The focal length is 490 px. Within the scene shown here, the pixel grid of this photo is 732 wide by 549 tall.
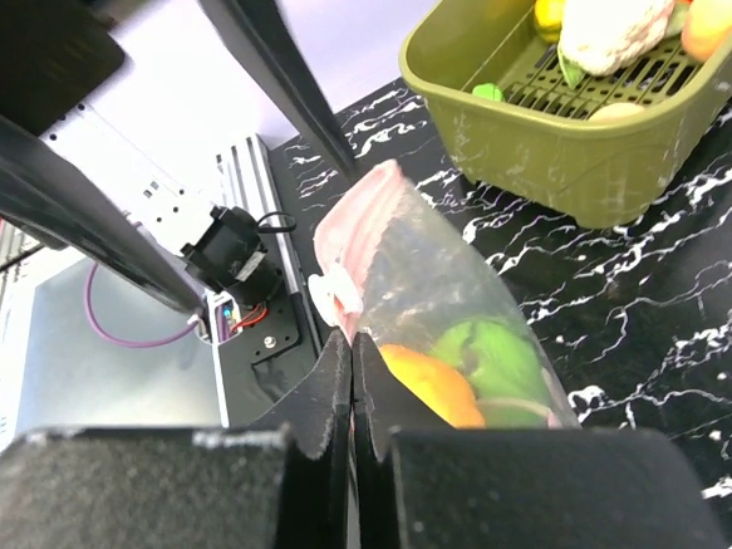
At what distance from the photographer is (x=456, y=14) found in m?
0.528

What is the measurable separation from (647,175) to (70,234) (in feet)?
1.460

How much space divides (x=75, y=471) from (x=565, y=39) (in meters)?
0.630

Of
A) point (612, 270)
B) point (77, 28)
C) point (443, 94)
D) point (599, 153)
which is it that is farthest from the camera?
point (612, 270)

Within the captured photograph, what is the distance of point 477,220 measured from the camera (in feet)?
1.850

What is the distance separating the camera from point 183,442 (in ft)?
0.109

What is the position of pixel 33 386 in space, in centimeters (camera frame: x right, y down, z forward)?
(-49.1, 16.5, 70.8)

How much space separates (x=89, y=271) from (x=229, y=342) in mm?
352

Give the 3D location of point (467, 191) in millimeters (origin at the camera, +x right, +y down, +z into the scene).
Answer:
(121, -99, 589)

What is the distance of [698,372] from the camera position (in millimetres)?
407

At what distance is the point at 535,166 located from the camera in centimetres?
44.7

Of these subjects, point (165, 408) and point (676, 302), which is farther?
point (165, 408)

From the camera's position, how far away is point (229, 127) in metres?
0.795

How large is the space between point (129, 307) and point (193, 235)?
29.7 centimetres

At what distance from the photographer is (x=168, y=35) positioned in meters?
0.655

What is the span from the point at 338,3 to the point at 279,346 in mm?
483

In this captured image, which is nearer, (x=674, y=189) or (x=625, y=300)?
(x=625, y=300)

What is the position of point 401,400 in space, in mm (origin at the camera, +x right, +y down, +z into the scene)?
(7, 24, 92)

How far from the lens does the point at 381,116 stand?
2.352 feet

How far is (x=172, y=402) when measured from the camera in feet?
1.953

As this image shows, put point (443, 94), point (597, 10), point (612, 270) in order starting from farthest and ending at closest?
1. point (597, 10)
2. point (612, 270)
3. point (443, 94)

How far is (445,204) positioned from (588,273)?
18.4cm

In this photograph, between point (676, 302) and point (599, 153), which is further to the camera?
point (676, 302)
